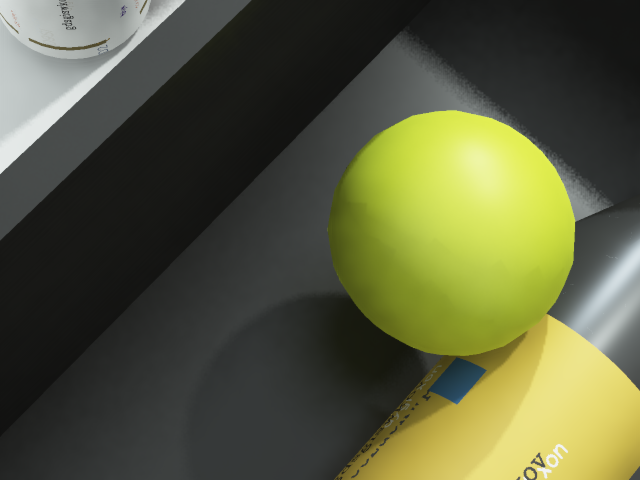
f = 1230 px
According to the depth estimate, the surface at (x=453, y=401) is 15.9 inches from the camera.
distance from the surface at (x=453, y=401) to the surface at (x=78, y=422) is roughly 5.7 inches
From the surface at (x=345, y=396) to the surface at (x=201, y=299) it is 2.6 inches.
